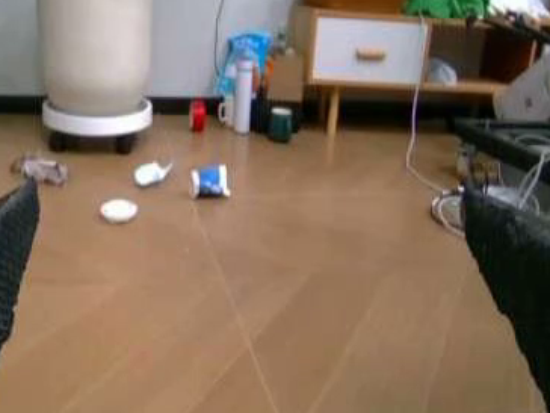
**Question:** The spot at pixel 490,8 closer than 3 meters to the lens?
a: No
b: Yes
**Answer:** b

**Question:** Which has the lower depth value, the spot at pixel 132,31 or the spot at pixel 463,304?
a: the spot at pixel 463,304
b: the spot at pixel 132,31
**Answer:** a

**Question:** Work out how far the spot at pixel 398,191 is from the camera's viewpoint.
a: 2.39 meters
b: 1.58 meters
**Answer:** b

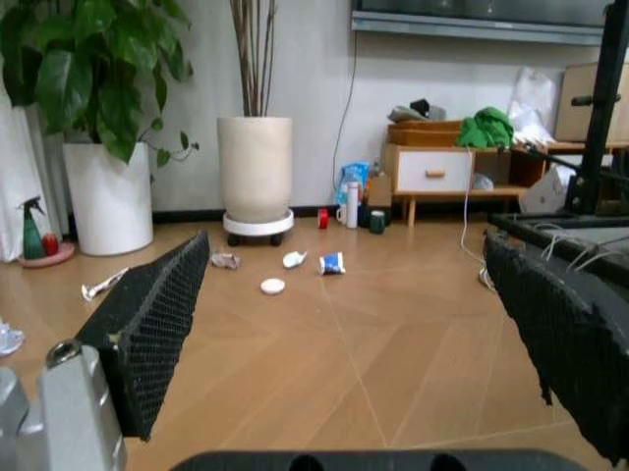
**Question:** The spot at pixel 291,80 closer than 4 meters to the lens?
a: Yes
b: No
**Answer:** a

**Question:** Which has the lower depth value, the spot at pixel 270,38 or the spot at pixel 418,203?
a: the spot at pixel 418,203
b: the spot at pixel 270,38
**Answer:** b

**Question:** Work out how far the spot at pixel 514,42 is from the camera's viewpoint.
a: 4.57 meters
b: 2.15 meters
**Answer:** b

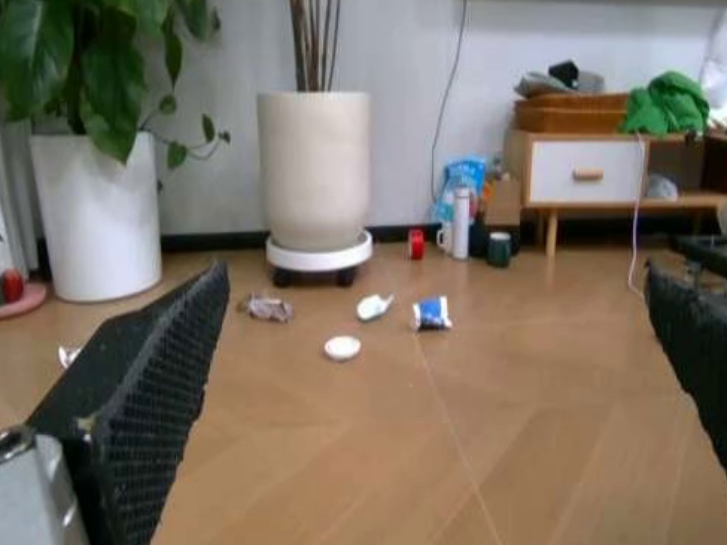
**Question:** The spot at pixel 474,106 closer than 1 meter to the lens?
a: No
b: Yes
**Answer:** a

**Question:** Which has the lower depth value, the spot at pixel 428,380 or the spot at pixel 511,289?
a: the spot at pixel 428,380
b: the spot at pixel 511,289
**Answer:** a

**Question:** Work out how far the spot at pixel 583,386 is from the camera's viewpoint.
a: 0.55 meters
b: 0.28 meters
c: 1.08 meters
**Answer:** c

